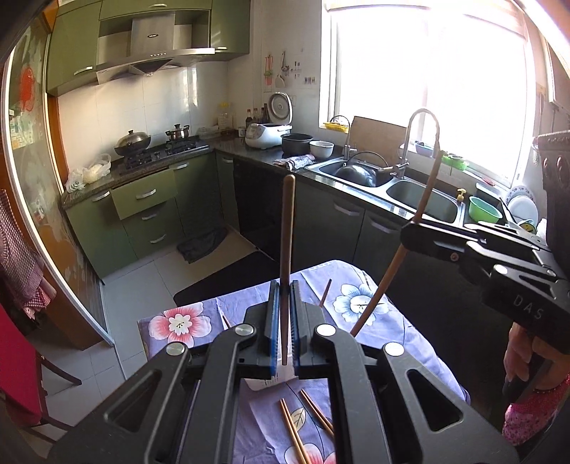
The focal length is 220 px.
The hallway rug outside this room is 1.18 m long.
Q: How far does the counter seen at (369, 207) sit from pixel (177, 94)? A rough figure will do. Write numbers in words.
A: One hundred ninety-seven centimetres
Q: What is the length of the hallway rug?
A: 1.18 m
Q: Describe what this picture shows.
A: A black gripper holds a long wooden stick upright over a white container on a flowered tablecloth, with another stick leaning in the container, a few sticks lying on the cloth, and a kitchen behind.
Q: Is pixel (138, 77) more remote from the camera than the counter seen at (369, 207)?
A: Yes
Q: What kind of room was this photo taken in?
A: It was taken in a kitchen.
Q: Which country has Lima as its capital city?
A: Lima is the capital of Peru.
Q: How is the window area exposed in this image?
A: The window is very bright and looks overexposed.
